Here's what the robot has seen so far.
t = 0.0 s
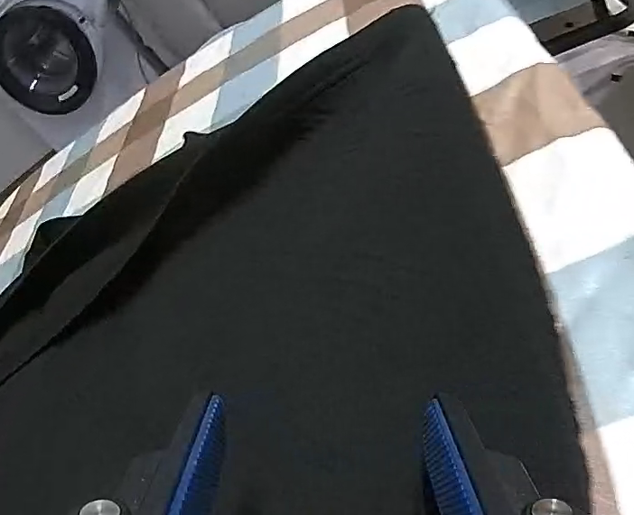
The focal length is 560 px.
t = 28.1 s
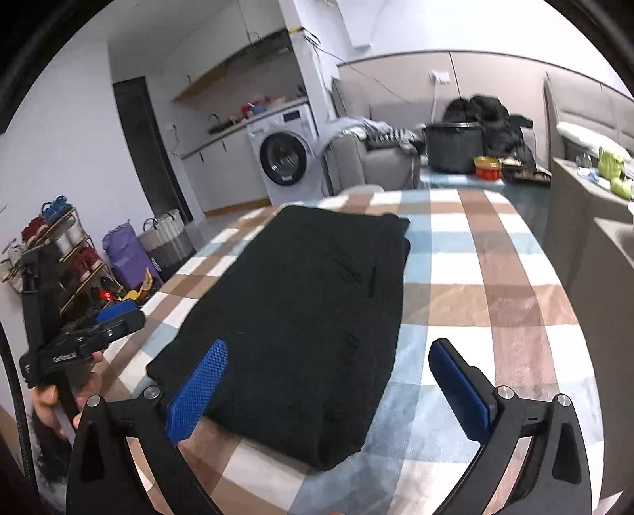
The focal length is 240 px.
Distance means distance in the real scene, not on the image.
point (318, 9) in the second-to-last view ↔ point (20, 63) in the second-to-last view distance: 201.7 cm.
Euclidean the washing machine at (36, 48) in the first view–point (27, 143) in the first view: 53.7 cm.
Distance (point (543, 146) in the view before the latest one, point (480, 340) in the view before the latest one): 10.9 cm.
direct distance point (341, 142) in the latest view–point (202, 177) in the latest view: 186.1 cm.
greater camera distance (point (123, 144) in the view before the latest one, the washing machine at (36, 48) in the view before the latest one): The washing machine at (36, 48) in the view before the latest one.
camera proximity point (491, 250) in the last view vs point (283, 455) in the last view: Point (283, 455) in the last view.
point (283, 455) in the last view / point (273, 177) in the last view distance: 223.2 cm.
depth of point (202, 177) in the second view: 248.9 cm.
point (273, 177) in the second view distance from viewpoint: 208.6 cm.
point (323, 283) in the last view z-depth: 31.1 cm.
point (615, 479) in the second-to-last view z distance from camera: 13.6 cm.
